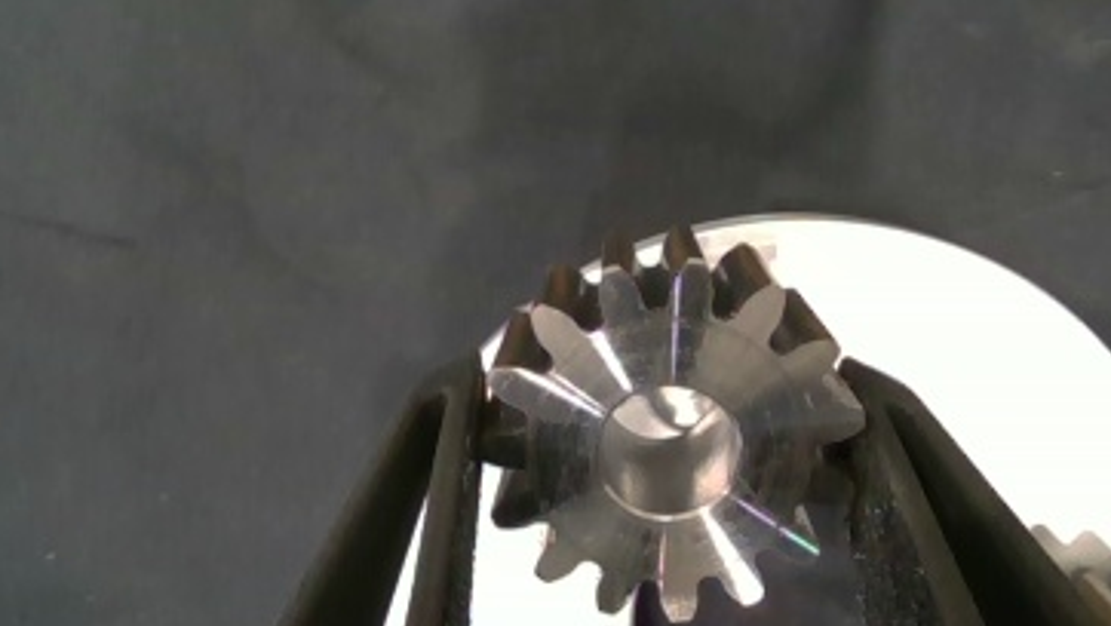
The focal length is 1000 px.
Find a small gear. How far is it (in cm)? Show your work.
Location: (685, 418)
Opposite edges: (642, 270), (725, 587)
Span in pixels = √((725 - 642)² + (587 - 270)²) = 328 px
Physical span ≈ 3.7 cm
Distance = focal length · physical span / span in pixels = 1000 · 3.7 / 328 = 11.3 cm
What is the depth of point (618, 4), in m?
0.15
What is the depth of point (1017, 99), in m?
0.15
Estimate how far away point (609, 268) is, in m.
0.10
